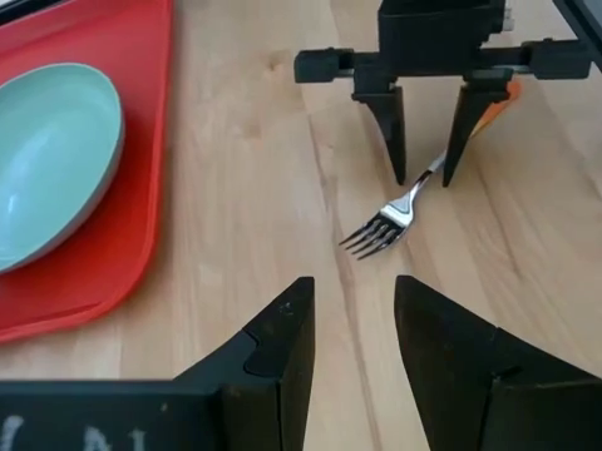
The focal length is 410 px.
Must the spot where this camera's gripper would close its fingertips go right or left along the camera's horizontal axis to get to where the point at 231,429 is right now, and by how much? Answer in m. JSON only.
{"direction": "left", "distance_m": 0.021}

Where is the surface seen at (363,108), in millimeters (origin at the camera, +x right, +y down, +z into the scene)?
(55, -103, 356)

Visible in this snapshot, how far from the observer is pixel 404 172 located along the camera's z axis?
0.30 meters

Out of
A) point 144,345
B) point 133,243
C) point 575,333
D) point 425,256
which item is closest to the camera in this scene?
point 575,333

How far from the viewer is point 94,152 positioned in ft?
1.42

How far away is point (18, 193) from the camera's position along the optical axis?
1.455 ft

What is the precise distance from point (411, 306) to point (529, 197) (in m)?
0.24

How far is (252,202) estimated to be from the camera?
0.35 metres

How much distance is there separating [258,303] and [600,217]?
0.24m

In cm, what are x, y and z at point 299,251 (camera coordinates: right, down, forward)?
(-0.1, 2.0, 31.6)

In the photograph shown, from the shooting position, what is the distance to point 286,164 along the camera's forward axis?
1.166 ft

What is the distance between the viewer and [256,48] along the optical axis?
1.424 feet

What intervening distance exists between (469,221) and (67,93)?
44.1cm

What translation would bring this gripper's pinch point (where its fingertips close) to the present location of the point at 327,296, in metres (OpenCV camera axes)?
(0.005, 0.031, 0.184)

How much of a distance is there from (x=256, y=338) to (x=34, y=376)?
1.178 ft

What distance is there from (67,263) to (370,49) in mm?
348

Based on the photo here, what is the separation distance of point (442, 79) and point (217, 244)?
0.778 feet

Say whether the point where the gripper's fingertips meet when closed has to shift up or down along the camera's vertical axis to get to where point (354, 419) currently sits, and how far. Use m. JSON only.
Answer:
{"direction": "down", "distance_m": 0.102}

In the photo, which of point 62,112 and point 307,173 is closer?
point 307,173

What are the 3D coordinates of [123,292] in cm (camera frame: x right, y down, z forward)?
(-13.9, 5.3, 32.4)

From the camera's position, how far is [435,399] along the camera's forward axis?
7.7 centimetres

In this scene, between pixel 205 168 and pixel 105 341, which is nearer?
pixel 105 341

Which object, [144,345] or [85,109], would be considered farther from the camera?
[85,109]

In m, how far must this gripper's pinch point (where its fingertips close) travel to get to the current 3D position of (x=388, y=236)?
0.20

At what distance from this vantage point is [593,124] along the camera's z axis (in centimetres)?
28.7

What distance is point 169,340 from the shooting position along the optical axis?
31.7 cm

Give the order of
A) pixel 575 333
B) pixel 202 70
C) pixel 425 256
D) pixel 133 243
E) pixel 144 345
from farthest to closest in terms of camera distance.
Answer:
pixel 202 70 → pixel 133 243 → pixel 144 345 → pixel 425 256 → pixel 575 333
